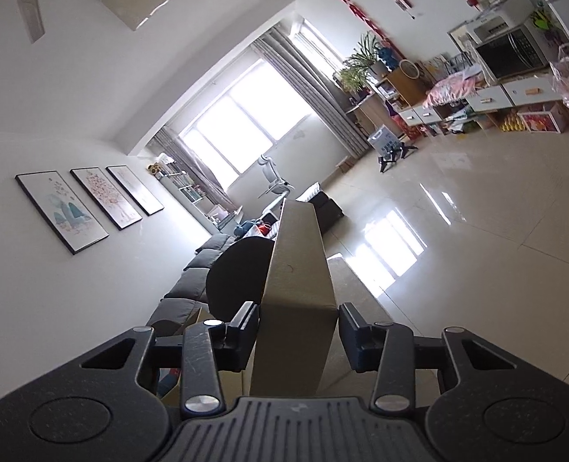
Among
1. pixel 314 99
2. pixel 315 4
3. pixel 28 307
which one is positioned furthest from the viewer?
pixel 314 99

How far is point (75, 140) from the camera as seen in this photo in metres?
2.649

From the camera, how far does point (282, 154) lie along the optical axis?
16.075ft

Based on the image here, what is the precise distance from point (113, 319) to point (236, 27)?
137.98 inches

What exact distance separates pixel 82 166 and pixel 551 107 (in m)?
3.544

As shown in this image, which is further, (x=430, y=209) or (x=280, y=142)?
(x=280, y=142)

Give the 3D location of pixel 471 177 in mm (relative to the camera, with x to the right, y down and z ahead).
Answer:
(1243, -358, 1904)

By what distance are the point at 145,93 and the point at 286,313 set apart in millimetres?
3912

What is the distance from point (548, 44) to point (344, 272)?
1673 millimetres

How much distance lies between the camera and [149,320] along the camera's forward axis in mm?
1830

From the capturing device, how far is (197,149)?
4822 mm

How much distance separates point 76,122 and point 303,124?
3.284 metres

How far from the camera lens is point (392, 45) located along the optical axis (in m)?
2.729

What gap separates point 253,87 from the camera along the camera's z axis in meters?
4.622

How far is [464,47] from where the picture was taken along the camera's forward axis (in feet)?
6.235

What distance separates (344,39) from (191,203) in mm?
2799

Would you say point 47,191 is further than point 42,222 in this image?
Yes

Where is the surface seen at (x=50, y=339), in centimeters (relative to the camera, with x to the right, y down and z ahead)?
(-104.6, 47.8, 111.3)

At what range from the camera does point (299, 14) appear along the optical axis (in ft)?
12.539

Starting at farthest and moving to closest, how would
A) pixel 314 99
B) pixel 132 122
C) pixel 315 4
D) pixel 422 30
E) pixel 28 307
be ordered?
pixel 314 99
pixel 132 122
pixel 315 4
pixel 422 30
pixel 28 307

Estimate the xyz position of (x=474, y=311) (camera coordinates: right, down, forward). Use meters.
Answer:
(0.771, 0.330, 1.137)

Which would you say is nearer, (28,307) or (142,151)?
(28,307)

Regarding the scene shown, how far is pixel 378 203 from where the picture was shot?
9.417 feet
